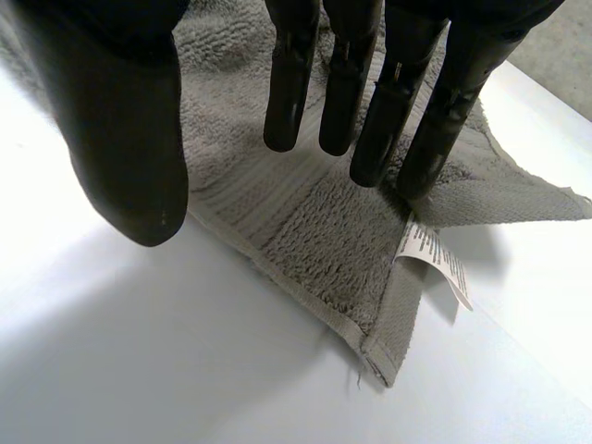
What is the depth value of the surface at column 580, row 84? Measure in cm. 53.9
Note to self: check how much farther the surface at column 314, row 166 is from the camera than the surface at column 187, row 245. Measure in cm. 4.9
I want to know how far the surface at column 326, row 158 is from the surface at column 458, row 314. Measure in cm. 10.2
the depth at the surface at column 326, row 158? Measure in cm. 19.7
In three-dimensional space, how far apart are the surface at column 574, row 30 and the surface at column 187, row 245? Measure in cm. 64.6
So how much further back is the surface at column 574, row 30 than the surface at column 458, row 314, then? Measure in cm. 34.1
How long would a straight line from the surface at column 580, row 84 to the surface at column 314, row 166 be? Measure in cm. 57.1
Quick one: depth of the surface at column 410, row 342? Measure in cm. 15.6
